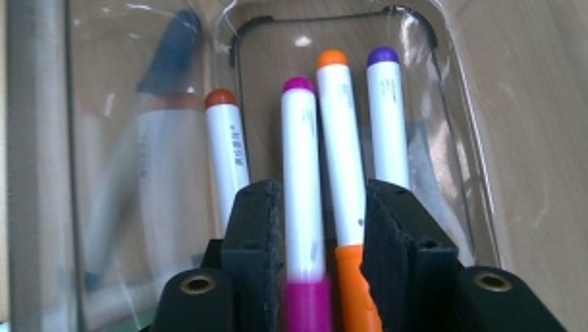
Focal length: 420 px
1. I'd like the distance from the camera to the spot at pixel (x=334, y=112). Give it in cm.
18.5 cm.
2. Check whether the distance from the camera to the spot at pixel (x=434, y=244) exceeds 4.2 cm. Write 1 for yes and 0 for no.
1
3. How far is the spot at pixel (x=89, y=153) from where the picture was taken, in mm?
193 mm.
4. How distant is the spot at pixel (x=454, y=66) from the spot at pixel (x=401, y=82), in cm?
3.8 cm.
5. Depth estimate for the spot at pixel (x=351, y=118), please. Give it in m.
0.186 m.
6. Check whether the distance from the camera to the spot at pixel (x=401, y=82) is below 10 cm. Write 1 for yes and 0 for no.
0
